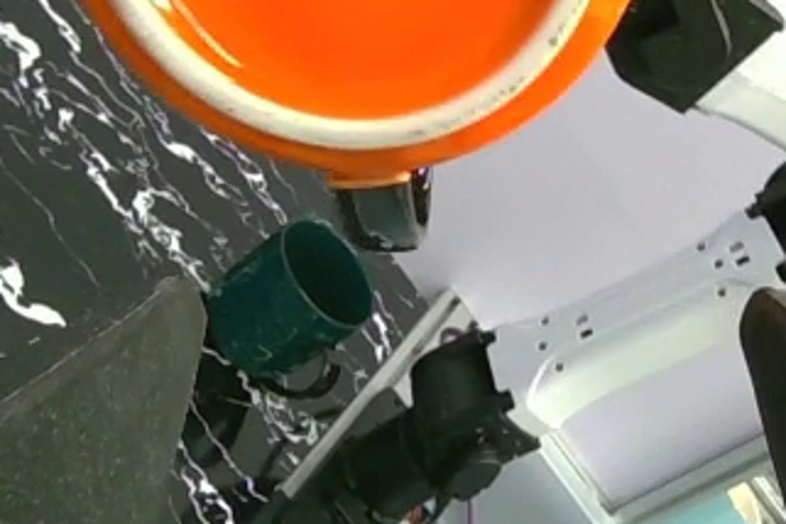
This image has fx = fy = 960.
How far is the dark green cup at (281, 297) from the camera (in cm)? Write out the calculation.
Actual span ≈ 8.1 cm
Opposite edges: (250, 253), (320, 351)
Span in pixels = √((320 - 250)² + (351 - 253)²) = 120 px
Distance = focal length · actual span / span in pixels = 960 · 8.1 / 120 = 64.8 cm
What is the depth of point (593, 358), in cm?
60.4
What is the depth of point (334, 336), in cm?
64.4
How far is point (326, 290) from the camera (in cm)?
69.7
